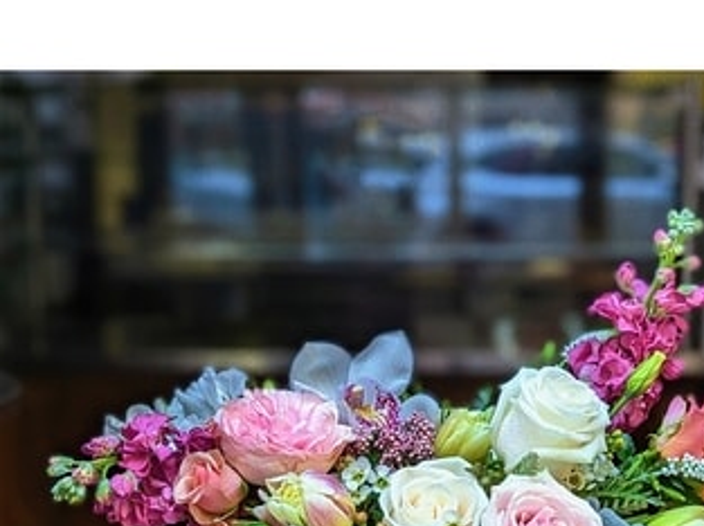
- What is the true 3D distance from the flower arrangement at (439, 486) to the pink stock flower at (635, 340) in meters?
- Approx. 0.17 meters.
- How far is the flower arrangement at (439, 486) from me, looking through this camera in meters?
- Approx. 1.39 meters.
- Find the distance between the pink stock flower at (635, 340) and the camera. Use meters.
- Approx. 1.46 meters.
